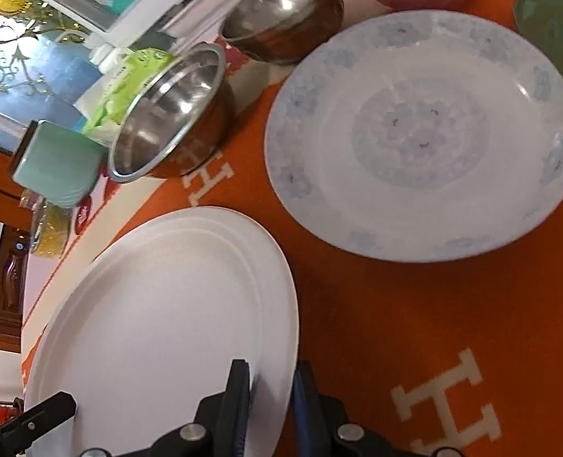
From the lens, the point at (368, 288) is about 15.8 cm away.
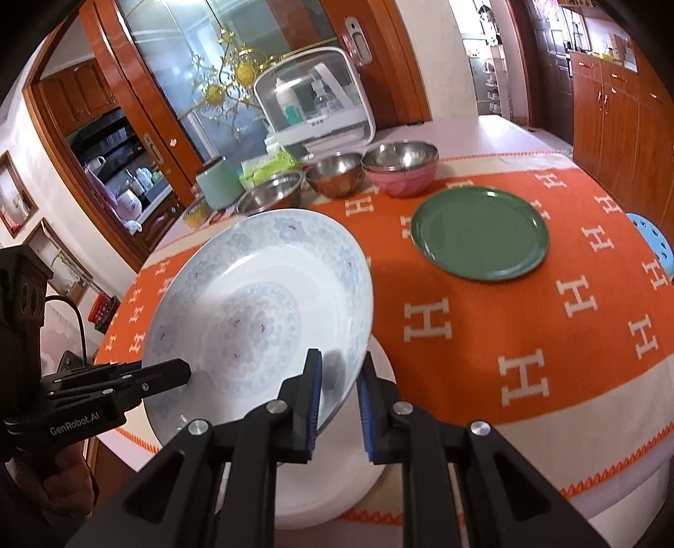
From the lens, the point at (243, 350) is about 15.5 cm away.
